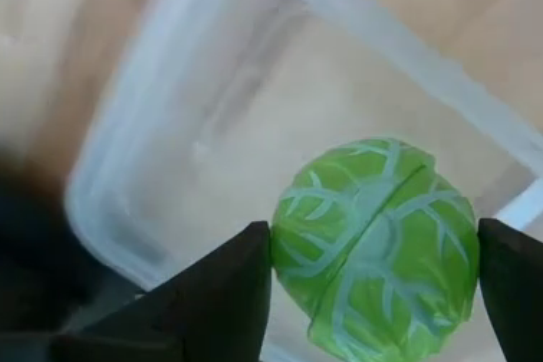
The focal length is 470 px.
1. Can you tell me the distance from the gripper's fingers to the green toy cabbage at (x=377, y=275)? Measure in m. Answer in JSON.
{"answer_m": 0.016}
